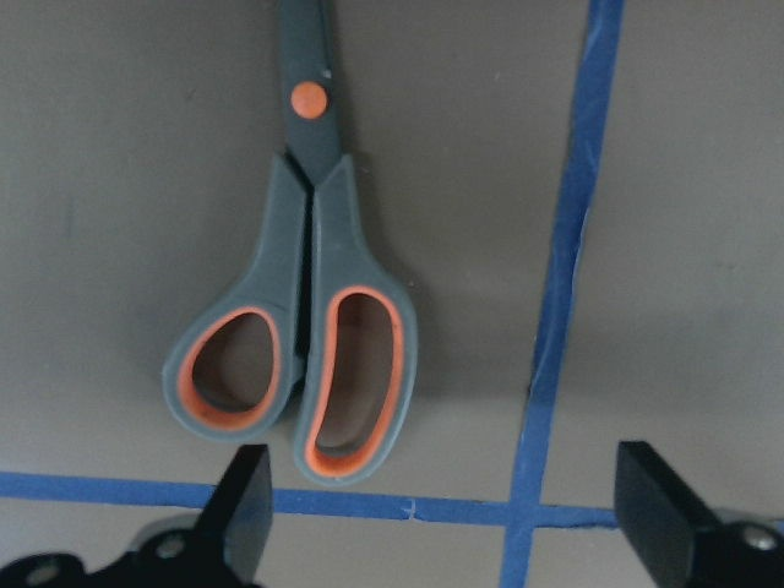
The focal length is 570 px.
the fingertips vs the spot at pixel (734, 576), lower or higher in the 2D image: Higher
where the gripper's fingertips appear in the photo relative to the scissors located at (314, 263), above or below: Below
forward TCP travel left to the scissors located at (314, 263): 1.5 cm
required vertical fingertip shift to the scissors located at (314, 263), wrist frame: Up by 6.6 cm
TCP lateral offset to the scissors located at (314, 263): Left by 3.7 cm
